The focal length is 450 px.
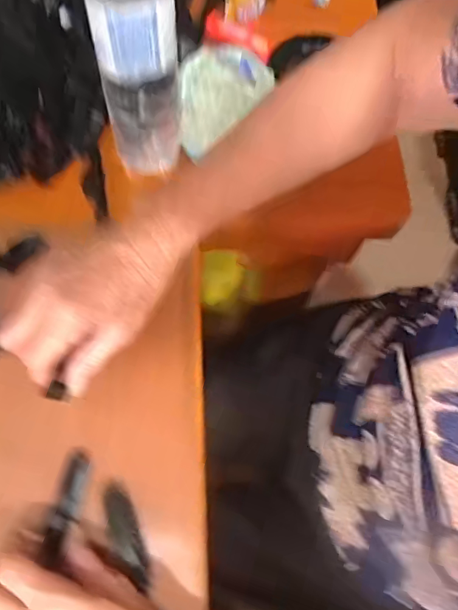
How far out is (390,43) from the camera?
31.3cm

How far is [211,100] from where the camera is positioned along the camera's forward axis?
0.421m

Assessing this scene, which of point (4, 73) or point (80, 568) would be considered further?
point (4, 73)

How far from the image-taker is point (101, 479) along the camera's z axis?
1.089 feet

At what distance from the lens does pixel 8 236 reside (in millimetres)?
406

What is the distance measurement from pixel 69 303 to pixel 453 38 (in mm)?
267

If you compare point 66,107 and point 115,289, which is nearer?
point 115,289

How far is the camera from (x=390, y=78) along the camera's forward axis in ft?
1.054

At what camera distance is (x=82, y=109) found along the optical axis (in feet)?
1.435

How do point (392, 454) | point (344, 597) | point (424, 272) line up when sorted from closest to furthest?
point (392, 454) < point (344, 597) < point (424, 272)

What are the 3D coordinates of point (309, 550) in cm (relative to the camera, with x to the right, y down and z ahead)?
(7.8, 23.8, 40.9)

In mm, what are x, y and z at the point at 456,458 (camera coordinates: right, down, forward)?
(139, 95, 271)

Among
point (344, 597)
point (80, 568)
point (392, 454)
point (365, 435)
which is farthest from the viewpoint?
point (344, 597)

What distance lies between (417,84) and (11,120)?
33.5cm

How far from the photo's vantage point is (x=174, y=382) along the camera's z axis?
37.0cm

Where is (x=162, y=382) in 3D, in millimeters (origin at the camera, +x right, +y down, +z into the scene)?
(-56, 66, 367)

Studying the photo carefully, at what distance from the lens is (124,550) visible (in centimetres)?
30.7

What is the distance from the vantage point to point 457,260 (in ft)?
3.995

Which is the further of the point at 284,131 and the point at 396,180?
the point at 396,180

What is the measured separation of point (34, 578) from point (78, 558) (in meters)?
0.040

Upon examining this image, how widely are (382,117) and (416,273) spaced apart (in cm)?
123.0

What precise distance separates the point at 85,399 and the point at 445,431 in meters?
0.266

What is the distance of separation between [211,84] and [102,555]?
39.3cm
